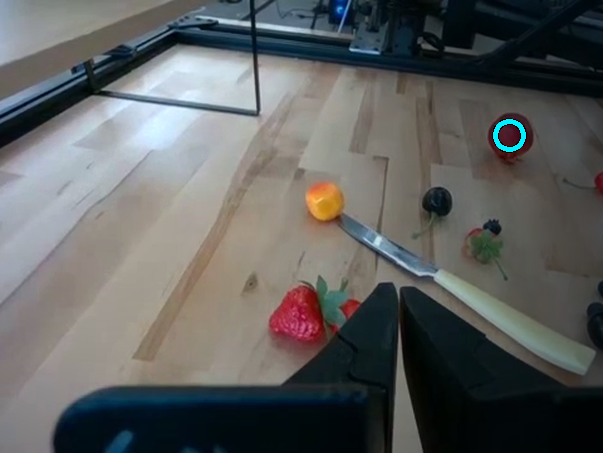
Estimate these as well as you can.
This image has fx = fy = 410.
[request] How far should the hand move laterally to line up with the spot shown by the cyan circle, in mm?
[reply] 145 millimetres right.
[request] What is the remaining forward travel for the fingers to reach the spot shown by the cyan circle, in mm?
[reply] ~341 millimetres.
